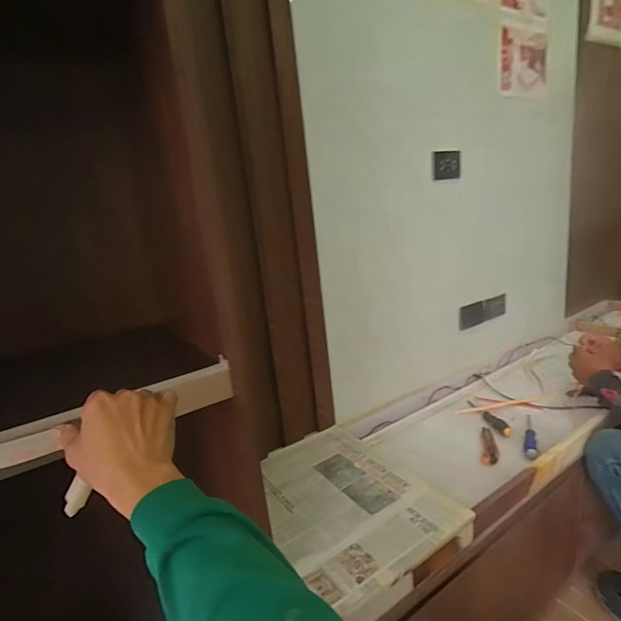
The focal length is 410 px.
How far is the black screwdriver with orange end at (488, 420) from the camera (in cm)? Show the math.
Edges: (467, 401), (511, 434)
Physical size ≈ 14.9 cm
Apparent size = √((511 - 467)² + (434 - 401)²) = 55 px
Depth = focal length · physical size / apparent size = 410 · 14.9 / 55 = 111.1 cm
